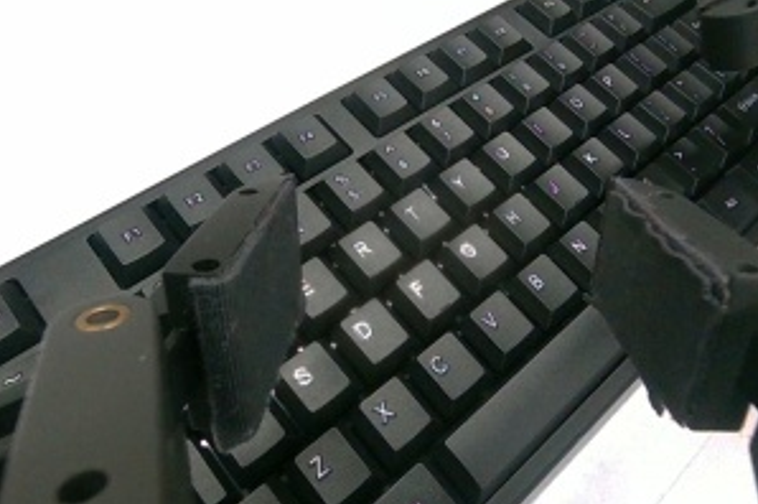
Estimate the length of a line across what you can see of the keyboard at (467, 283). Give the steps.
Physical size ≈ 12.9 cm
Edges: (359, 78), (560, 459)
Apparent size = √((560 - 359)² + (459 - 78)²) = 431 px
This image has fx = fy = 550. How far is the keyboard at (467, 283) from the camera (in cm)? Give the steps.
Depth = focal length × physical size / apparent size = 550 × 12.9 / 431 = 16.5 cm
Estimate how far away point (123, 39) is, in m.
0.20
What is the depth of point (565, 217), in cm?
16.7
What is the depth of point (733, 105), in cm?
20.1
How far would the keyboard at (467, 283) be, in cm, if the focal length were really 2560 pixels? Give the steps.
Depth = focal length × physical size / apparent size = 2560 × 12.9 / 431 = 76.6 cm
